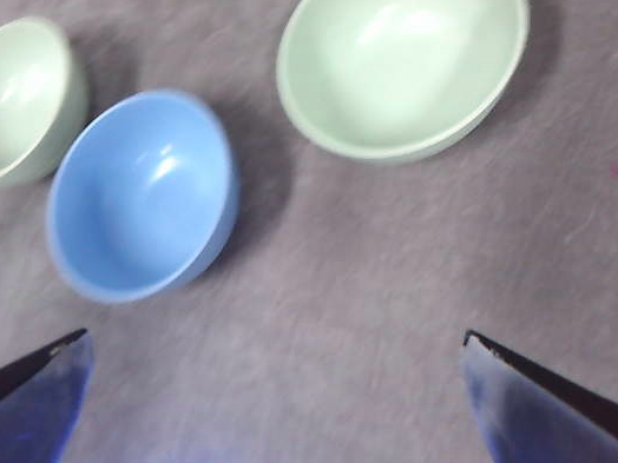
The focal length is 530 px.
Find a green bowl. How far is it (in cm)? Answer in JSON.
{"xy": [400, 53], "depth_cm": 35.0}
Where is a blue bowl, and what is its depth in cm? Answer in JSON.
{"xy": [143, 207], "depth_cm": 39.4}
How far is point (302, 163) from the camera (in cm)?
36.4
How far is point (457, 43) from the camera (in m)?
0.33
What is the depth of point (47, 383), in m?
0.10
